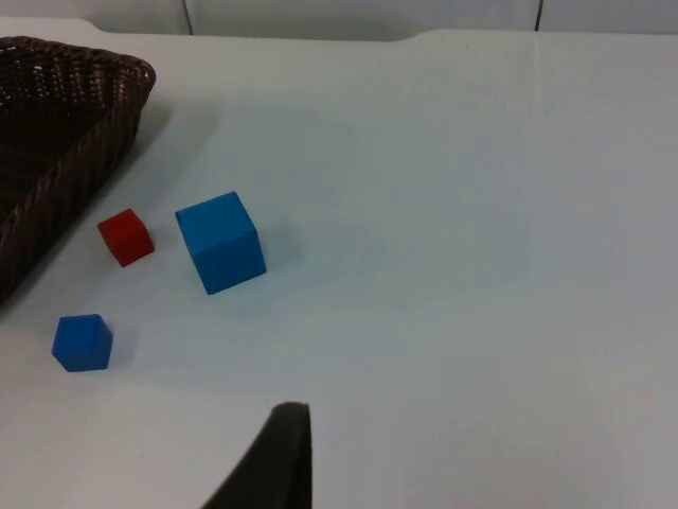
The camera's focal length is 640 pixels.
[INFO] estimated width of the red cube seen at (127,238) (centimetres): 3.2
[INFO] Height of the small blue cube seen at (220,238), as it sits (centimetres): 4.9
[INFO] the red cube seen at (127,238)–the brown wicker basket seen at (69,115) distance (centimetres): 20.4
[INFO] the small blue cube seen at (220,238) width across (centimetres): 5.1
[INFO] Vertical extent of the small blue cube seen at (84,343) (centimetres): 2.7
